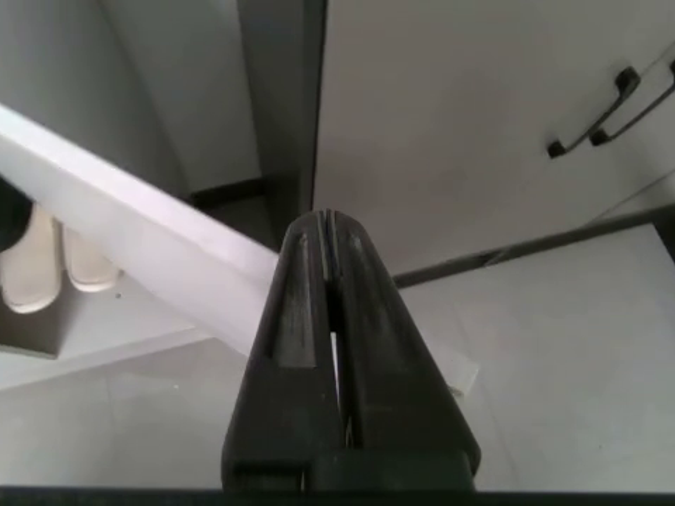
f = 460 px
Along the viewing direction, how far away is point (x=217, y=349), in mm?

993 mm

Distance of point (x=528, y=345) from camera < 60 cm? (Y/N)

N

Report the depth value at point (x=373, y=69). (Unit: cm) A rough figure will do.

31 cm

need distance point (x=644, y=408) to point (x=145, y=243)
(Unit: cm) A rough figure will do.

120 cm

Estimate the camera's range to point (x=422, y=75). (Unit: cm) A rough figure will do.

33 cm

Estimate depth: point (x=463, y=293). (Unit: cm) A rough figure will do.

108 cm

